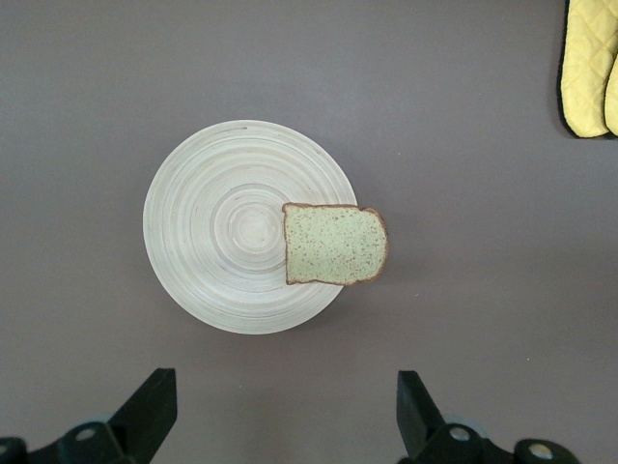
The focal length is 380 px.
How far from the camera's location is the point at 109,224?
55.4 cm

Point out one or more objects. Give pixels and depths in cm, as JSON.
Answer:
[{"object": "plate", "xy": [232, 226], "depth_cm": 54.6}]

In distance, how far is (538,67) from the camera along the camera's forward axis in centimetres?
51.5

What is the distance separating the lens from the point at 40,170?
538mm

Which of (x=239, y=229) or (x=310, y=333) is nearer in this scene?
(x=239, y=229)

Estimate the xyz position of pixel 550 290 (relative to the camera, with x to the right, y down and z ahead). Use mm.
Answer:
(363, 82, 564)

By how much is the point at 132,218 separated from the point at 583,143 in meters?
0.66

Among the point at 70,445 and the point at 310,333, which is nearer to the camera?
the point at 70,445

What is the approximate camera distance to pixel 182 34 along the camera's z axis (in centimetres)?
50.9

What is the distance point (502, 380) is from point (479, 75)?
0.46 metres

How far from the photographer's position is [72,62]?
20.22 inches

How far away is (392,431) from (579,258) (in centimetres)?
39.6

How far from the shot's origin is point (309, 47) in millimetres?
513

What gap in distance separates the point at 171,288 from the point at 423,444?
489 millimetres

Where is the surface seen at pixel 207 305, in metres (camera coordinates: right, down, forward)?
(-0.154, 0.102, 0.550)

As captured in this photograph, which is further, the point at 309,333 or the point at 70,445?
the point at 309,333

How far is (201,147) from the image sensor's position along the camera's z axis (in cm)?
50.3

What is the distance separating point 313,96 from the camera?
0.52m
